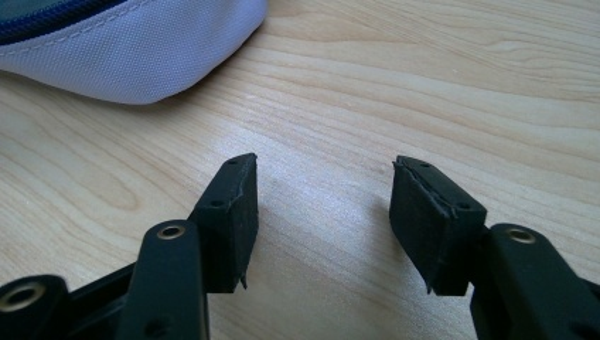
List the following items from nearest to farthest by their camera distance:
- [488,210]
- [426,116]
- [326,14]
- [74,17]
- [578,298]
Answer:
[578,298] < [74,17] < [488,210] < [426,116] < [326,14]

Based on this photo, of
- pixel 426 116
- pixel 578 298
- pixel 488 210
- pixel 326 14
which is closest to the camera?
pixel 578 298

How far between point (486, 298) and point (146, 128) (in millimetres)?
129

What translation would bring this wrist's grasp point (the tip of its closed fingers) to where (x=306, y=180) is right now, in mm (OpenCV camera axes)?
(-6, -2, 3)

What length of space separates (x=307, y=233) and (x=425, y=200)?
0.04m

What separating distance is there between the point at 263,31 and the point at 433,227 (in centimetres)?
13.1

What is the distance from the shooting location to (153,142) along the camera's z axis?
0.12 m

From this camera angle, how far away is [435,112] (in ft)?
0.43

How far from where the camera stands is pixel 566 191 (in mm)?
113

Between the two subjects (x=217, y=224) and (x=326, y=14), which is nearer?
(x=217, y=224)

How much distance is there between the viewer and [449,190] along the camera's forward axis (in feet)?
0.24

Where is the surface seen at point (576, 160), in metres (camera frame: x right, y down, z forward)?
(0.109, -0.003, 0.120)

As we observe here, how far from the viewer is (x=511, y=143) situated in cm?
12.4

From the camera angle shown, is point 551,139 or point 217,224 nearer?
point 217,224

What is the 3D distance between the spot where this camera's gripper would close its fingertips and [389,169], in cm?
2.7

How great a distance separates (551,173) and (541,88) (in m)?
0.05

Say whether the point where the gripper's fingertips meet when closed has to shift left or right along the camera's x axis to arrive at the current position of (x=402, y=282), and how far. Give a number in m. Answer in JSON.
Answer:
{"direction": "right", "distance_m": 0.024}

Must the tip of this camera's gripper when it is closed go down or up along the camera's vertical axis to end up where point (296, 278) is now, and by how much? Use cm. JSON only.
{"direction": "down", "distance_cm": 2.8}

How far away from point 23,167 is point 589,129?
22.8cm

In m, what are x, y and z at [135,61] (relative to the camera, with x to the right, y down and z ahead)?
(-0.055, -0.036, 0.102)

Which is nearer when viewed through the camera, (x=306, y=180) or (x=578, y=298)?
(x=578, y=298)

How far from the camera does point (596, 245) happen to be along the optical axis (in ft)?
0.34

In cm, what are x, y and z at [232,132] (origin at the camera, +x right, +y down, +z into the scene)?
(-2.7, -1.5, 12.6)

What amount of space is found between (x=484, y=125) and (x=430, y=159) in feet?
0.10

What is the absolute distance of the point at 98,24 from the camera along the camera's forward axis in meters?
0.09

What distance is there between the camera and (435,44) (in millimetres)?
153

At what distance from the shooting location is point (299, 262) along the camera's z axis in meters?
0.10
